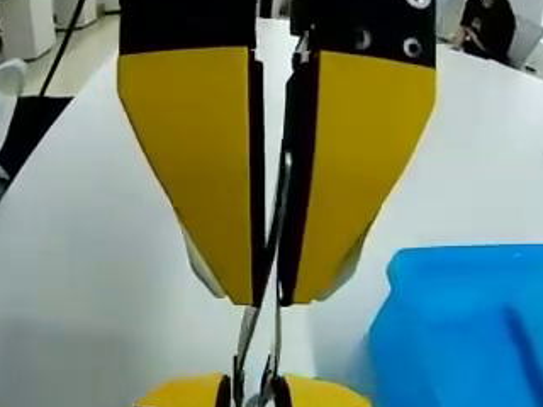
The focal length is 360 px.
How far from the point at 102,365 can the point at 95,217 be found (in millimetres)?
101

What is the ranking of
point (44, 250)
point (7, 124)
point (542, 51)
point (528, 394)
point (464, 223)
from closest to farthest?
1. point (528, 394)
2. point (44, 250)
3. point (464, 223)
4. point (7, 124)
5. point (542, 51)

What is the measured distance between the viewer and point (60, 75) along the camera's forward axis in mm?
2262

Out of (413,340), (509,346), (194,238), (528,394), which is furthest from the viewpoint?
(509,346)

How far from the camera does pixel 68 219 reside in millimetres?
203

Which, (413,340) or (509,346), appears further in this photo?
(509,346)

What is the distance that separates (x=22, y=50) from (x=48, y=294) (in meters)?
3.49

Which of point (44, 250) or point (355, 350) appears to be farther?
point (44, 250)

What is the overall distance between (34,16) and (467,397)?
3.57 m

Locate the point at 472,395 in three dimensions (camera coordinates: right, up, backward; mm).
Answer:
(100, -94, -138)

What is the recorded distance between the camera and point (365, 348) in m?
0.16

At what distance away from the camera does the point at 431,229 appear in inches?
9.15

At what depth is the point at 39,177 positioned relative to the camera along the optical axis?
232mm

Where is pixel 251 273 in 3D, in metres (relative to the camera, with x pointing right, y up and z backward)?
(-0.004, -0.013, -0.064)

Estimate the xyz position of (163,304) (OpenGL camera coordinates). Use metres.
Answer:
(-0.054, -0.050, -0.169)

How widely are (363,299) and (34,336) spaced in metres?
0.17

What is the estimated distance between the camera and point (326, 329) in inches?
6.60

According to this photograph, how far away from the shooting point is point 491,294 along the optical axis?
16.7 cm

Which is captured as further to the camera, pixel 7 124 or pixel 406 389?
pixel 7 124

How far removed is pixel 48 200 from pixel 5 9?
3.45 m

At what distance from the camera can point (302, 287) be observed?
0.07 metres

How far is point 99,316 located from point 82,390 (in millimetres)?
41

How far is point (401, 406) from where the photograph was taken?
4.68 inches
